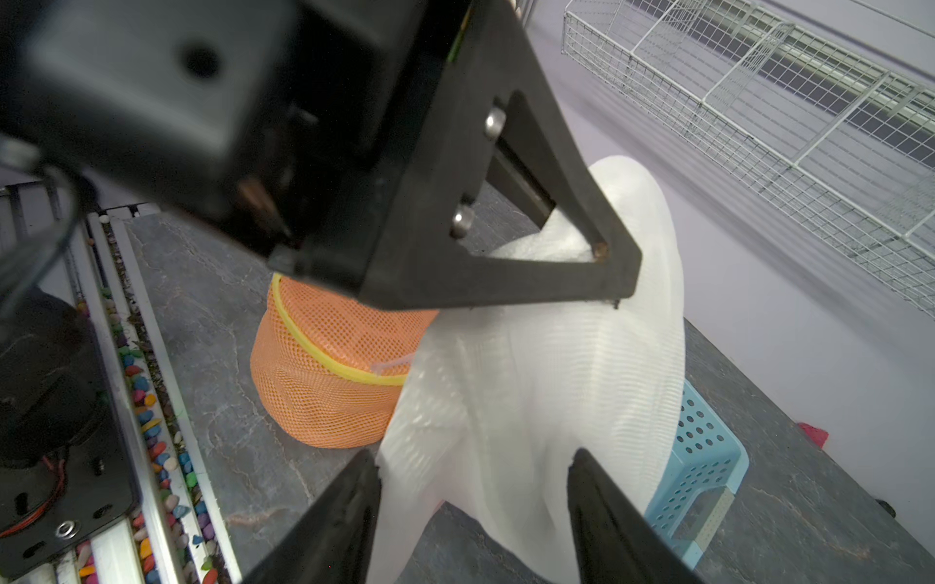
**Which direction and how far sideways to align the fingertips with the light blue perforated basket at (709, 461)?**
right: 28.2 cm

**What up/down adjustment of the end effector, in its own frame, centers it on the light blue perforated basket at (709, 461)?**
down: 26.3 cm

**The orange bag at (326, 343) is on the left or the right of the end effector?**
left

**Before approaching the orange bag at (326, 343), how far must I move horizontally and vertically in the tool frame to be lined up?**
left: 11.2 cm, then down: 6.3 cm

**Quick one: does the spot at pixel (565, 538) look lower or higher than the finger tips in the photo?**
lower

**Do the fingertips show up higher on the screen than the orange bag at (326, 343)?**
no

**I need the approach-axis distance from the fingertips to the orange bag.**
roughly 14.2 cm

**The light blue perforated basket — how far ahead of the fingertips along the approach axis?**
roughly 20.1 cm

